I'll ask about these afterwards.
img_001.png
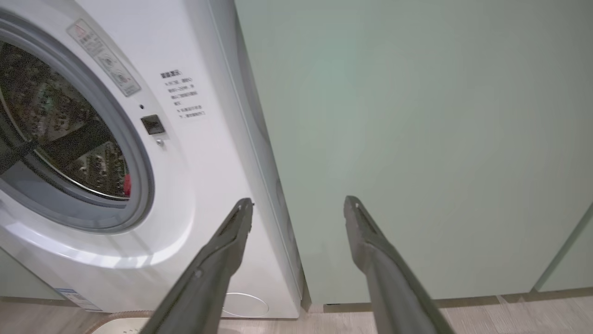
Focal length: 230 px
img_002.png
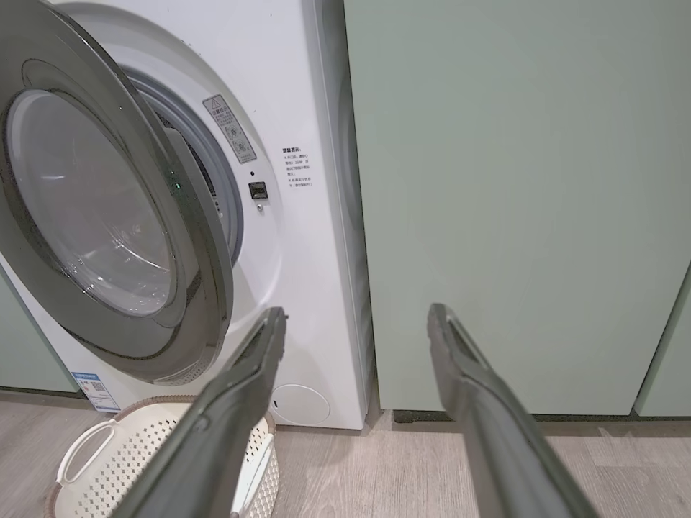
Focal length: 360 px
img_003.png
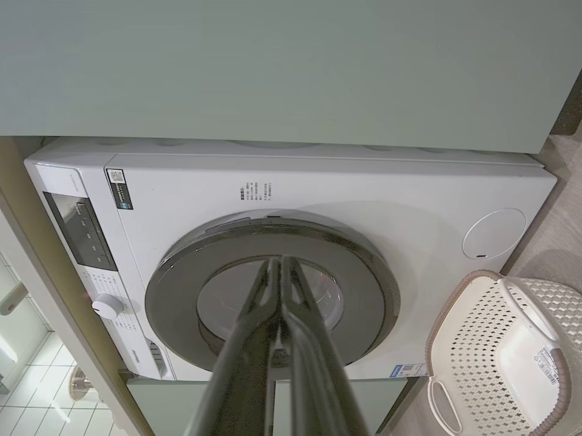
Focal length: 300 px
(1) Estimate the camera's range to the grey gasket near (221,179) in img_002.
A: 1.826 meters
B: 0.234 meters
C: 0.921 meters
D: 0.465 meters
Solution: D: 0.465 meters
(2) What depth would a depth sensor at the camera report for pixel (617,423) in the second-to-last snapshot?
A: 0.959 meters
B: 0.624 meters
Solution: B: 0.624 meters
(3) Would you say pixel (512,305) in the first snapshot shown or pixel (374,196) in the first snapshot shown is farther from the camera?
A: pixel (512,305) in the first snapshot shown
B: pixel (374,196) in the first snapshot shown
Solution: A: pixel (512,305) in the first snapshot shown
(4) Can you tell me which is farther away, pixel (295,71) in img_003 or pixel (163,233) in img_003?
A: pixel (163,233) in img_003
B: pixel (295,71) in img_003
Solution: A: pixel (163,233) in img_003
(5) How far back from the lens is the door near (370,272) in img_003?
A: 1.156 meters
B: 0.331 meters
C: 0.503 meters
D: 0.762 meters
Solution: C: 0.503 meters
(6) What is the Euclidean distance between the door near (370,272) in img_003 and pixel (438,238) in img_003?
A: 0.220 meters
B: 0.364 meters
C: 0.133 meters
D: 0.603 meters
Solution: C: 0.133 meters
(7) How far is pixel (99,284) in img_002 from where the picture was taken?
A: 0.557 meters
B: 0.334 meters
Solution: A: 0.557 meters
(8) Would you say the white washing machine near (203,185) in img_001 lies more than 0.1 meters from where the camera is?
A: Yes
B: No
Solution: A: Yes
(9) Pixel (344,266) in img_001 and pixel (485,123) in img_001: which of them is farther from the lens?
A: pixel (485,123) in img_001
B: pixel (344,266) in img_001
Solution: B: pixel (344,266) in img_001
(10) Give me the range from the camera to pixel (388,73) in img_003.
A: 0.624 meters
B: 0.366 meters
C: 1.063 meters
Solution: B: 0.366 meters
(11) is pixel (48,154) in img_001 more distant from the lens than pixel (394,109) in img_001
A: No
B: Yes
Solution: B: Yes
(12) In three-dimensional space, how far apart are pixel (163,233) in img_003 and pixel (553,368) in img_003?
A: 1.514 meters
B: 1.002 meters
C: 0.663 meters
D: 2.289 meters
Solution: C: 0.663 meters
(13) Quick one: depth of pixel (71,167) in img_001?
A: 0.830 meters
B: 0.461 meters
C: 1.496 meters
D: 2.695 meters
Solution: B: 0.461 meters
